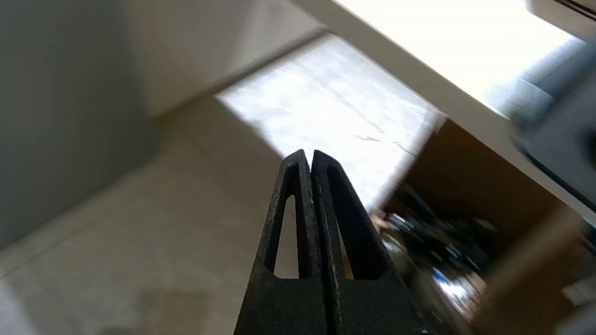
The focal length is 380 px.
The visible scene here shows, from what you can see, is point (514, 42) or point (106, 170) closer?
point (514, 42)

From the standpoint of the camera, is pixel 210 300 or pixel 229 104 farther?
pixel 229 104

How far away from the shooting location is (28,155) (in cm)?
83.9

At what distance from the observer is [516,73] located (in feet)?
1.488

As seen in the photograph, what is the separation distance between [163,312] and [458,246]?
829 millimetres

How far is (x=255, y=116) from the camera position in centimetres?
144.7

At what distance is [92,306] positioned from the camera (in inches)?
38.43

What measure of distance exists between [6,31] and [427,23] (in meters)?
0.697

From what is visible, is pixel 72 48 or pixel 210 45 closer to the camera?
pixel 72 48

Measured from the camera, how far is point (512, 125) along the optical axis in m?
0.401

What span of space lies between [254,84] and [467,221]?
36.49 inches

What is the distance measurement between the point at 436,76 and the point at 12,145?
33.69 inches

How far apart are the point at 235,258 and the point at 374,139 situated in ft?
2.315

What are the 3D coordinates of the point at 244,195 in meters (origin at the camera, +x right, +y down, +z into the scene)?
(-0.178, 0.093, 1.244)

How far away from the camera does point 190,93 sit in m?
1.219

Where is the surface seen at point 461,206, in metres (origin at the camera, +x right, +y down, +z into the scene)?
(0.476, 0.114, 1.134)

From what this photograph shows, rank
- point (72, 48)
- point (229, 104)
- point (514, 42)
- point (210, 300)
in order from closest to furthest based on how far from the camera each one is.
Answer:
point (514, 42) < point (72, 48) < point (210, 300) < point (229, 104)

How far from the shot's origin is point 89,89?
845 mm

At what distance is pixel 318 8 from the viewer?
49.1cm

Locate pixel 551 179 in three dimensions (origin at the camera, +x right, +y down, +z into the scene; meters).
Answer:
(0.236, 0.011, 0.365)

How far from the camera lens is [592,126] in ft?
1.333

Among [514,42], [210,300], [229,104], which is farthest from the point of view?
[229,104]

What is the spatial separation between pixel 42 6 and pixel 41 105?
215 mm
